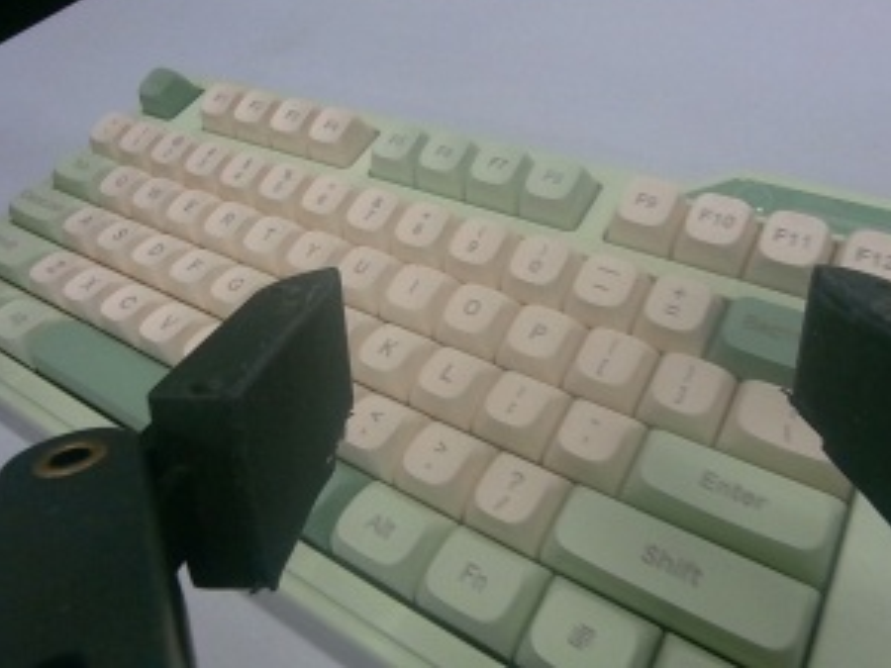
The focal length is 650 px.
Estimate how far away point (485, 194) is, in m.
0.189
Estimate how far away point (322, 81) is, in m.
0.314
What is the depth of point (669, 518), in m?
0.129
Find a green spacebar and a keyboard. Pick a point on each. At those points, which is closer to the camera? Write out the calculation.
Green spacebar: at (84, 360), depth: about 17.9 cm
Keyboard: at (592, 512), depth: about 12.9 cm
Depths: 12.9 < 17.9
Closer: keyboard
